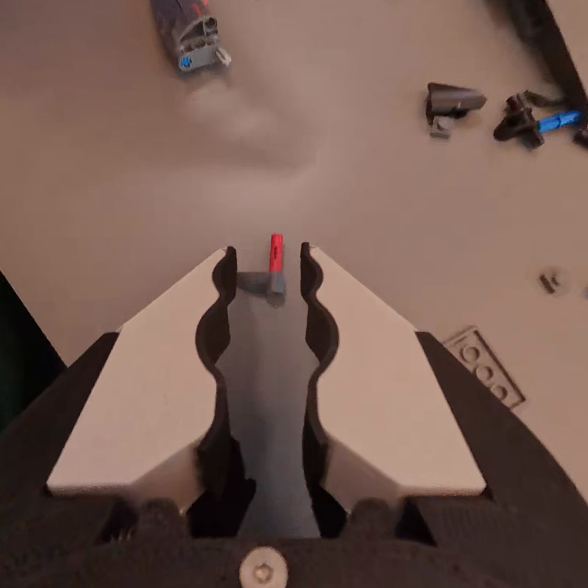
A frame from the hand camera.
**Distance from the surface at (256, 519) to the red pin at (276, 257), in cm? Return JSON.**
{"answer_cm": 9.7}

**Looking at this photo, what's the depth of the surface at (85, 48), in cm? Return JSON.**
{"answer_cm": 19.1}

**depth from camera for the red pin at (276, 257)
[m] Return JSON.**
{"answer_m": 0.161}

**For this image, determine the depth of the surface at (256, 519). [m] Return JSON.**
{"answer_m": 0.148}

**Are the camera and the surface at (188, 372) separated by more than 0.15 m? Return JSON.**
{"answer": false}

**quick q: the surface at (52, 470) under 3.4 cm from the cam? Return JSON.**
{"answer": false}

